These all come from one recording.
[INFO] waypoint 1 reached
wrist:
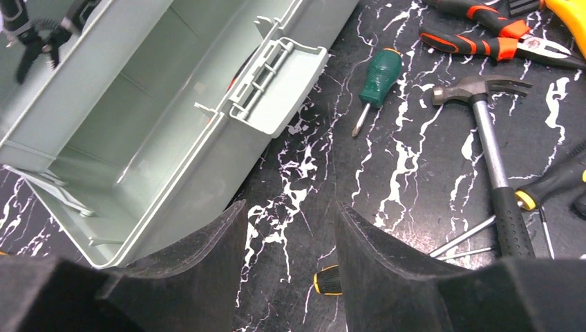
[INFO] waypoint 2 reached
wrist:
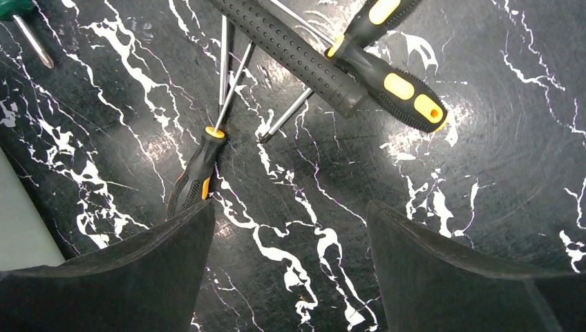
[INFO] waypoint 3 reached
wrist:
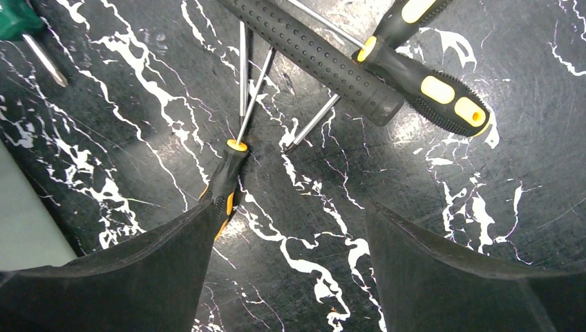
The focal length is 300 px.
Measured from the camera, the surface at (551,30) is sixteen centimetres away.
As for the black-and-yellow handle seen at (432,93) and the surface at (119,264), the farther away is the black-and-yellow handle seen at (432,93).
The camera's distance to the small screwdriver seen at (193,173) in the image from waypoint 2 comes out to twenty-two centimetres.
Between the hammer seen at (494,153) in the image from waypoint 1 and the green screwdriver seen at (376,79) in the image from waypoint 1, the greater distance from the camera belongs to the green screwdriver.
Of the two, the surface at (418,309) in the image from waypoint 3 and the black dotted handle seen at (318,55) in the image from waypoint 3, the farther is the black dotted handle seen at (318,55) in the image from waypoint 3.
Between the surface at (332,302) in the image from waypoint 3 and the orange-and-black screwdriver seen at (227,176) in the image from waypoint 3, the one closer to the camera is the orange-and-black screwdriver seen at (227,176) in the image from waypoint 3.
